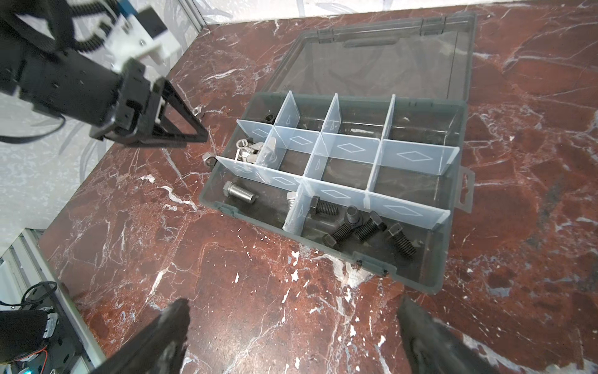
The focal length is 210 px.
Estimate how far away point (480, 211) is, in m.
0.227
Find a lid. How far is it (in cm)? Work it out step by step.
Position in the image: (403, 57)
Edge pixels: (290, 49), (471, 56)
Size in the image = sqrt((471 - 290)**2 + (56 - 49)**2) = 181 px
Real size ~ 31.4 cm
Depth = focal length * real size / size in the image = 210 * 31.4 / 181 = 36.4 cm
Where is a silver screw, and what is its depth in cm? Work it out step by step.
Position in the image: (235, 191)
Edge pixels: (223, 186), (253, 202)
Size in the image = sqrt((253 - 223)**2 + (202 - 186)**2) = 34 px
Real size ~ 5.4 cm
Depth = focal length * real size / size in the image = 210 * 5.4 / 34 = 33.4 cm
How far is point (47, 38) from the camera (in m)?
0.176
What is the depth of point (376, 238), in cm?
24.8
